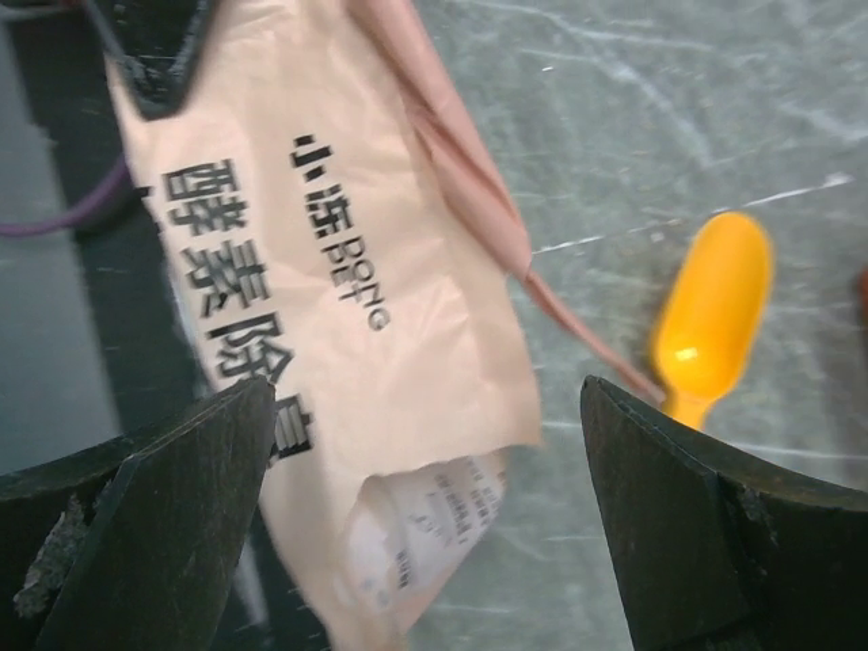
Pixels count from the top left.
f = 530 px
Operator: For alignment with the bag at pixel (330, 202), would you move the gripper left or right?
Robot: That's left.
Operator: Left or right of the gripper: the yellow scoop?
Robot: Right, no doubt.
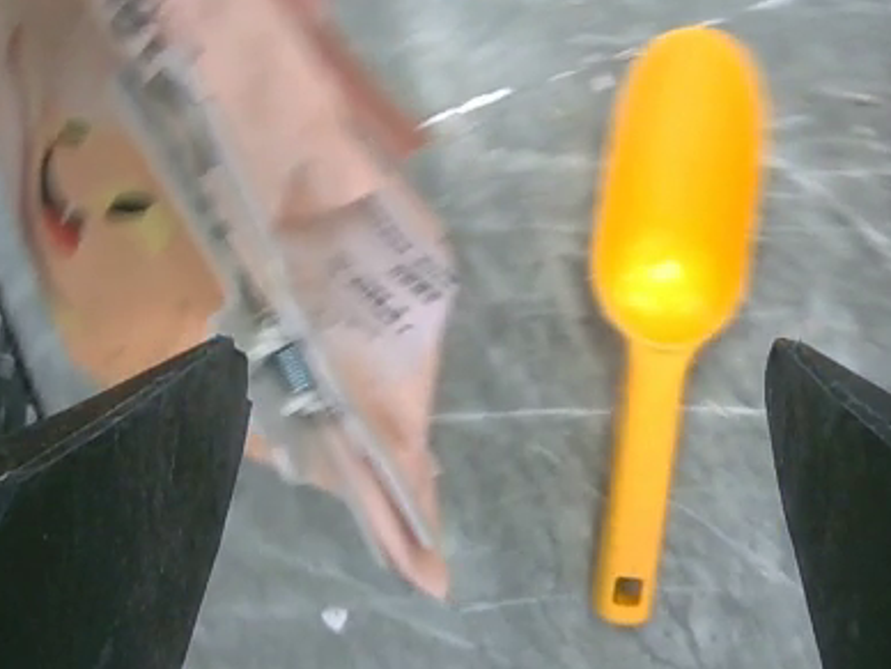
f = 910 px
Operator: For alignment with the yellow-orange scoop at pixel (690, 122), would you move the gripper left or right?
Robot: That's right.
